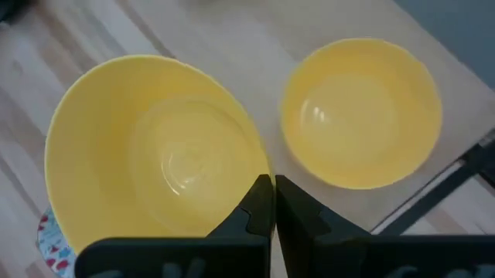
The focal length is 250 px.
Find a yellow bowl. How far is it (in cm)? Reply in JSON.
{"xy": [361, 104], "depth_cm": 21.9}
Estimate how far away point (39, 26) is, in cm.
47.3
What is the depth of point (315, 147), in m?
0.23
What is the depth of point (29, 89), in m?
0.47
